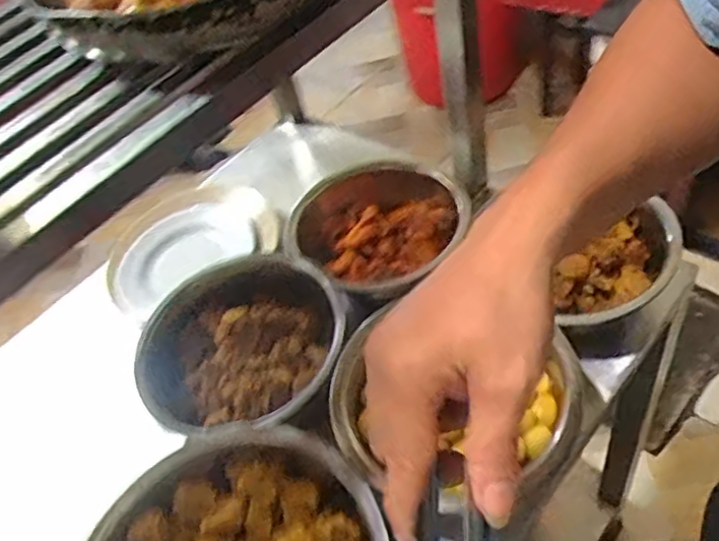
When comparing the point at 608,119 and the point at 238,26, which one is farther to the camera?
the point at 238,26

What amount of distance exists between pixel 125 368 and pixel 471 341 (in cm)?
90.9

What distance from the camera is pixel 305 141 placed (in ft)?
3.226

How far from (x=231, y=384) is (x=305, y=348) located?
85 mm

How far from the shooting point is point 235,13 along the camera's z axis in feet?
1.388

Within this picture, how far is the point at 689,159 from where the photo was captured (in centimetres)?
35.7

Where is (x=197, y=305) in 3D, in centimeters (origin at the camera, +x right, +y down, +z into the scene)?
(-17.1, 3.7, 67.3)

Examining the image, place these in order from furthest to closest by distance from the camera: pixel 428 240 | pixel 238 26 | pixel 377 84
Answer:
pixel 377 84
pixel 428 240
pixel 238 26

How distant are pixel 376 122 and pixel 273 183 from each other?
1349mm

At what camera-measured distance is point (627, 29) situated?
38.7cm

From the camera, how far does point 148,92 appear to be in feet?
1.555

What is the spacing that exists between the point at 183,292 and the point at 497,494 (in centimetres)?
45.5

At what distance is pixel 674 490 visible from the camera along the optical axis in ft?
3.957

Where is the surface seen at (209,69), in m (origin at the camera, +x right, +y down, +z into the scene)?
(-0.108, -0.144, 0.459)

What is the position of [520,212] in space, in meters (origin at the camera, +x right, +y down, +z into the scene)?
(0.077, -0.028, 0.305)

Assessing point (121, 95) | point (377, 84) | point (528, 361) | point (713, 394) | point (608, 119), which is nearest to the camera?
point (528, 361)

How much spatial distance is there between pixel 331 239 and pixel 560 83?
144.9 cm

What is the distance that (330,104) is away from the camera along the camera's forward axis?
2.138 meters

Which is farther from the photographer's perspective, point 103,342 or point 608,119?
point 103,342

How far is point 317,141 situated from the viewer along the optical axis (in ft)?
3.288

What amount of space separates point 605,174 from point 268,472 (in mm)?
363

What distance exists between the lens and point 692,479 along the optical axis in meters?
1.208

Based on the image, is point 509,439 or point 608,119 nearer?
point 509,439
